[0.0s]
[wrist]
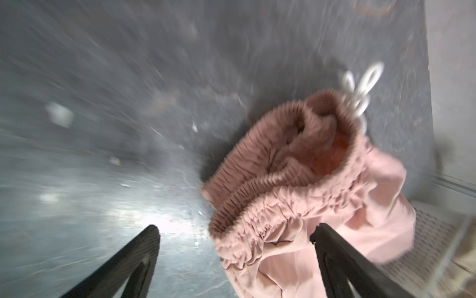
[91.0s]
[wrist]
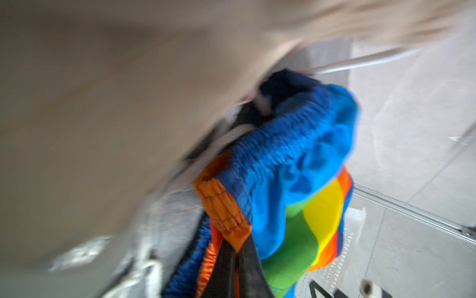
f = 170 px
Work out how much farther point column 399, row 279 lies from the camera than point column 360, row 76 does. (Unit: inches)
around 9.5 inches
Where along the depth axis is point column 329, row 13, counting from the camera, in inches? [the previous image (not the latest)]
around 6.0 inches
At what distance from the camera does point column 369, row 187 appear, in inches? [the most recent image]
around 28.1 inches
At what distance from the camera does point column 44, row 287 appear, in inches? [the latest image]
around 2.6 inches
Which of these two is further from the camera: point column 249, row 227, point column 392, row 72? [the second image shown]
point column 392, row 72
